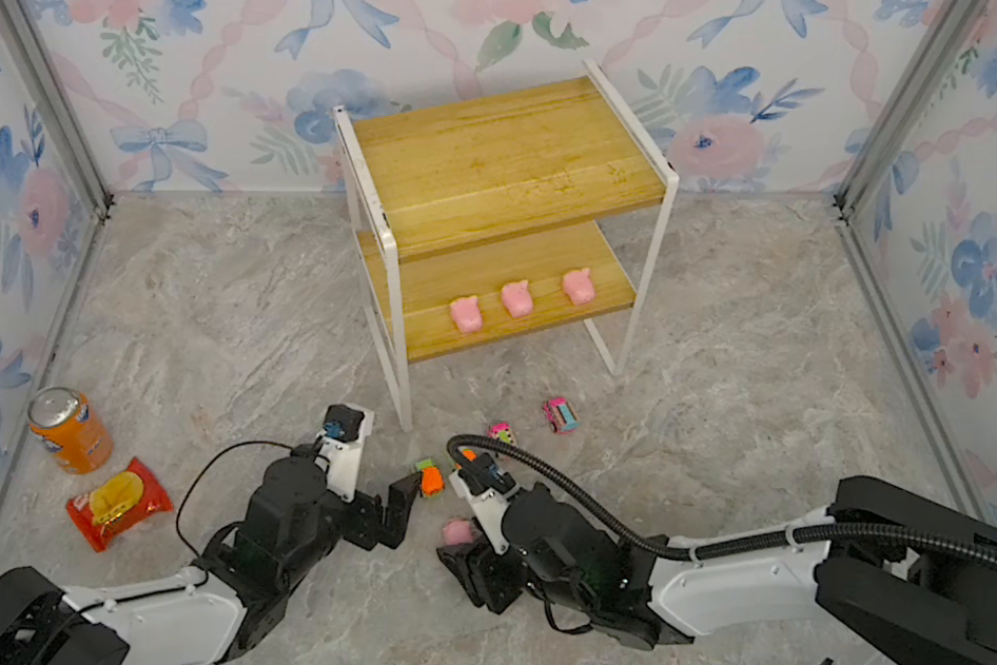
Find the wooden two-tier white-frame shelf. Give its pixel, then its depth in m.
(481, 219), 0.749 m
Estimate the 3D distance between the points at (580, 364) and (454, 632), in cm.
37.8
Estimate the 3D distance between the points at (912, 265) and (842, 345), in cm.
17.4
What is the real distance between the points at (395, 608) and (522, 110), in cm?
55.5
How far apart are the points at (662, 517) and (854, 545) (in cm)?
41.8
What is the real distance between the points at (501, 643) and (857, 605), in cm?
44.8
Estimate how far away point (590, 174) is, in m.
0.789
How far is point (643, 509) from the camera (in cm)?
91.7
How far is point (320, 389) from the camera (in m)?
1.016
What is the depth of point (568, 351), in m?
1.050
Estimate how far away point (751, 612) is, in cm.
57.3
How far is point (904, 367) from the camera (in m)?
1.064
